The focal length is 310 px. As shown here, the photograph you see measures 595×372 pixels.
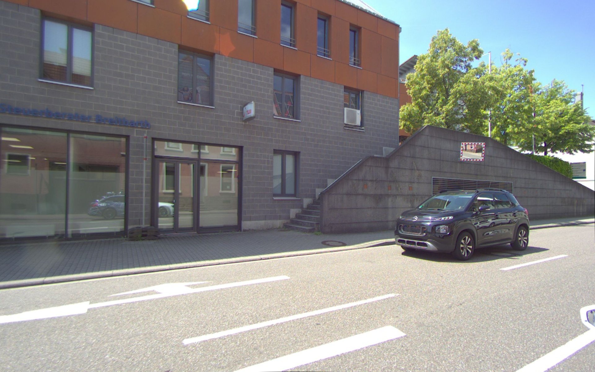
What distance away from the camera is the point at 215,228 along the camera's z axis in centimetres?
1066

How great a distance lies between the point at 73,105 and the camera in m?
8.44

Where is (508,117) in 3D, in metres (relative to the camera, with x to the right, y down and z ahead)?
(15.01, -4.90, 21.95)

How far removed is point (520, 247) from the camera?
815 cm

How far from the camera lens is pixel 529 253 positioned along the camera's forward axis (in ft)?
24.3

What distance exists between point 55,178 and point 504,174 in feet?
65.0

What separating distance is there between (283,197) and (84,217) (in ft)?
20.9

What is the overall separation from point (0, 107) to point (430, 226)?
36.4 feet

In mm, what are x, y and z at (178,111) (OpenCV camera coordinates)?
(-3918, -2376, 9872)

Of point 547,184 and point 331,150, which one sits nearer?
point 331,150

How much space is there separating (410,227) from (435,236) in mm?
681

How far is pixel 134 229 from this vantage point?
8.78m

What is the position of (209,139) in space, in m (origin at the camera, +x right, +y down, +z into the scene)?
(-3.06, -1.61, 10.40)

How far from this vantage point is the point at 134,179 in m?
9.21

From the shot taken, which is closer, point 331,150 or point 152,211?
point 152,211

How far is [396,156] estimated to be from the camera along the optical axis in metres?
12.3

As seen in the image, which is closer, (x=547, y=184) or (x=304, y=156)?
(x=304, y=156)

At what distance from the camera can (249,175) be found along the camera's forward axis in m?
11.1

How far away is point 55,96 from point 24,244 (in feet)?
12.4

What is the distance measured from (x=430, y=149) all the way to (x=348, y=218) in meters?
5.45

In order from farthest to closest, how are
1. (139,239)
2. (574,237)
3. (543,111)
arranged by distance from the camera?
(543,111)
(574,237)
(139,239)

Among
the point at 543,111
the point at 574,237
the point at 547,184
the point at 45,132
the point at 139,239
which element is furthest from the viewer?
the point at 543,111

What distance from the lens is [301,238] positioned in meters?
9.06
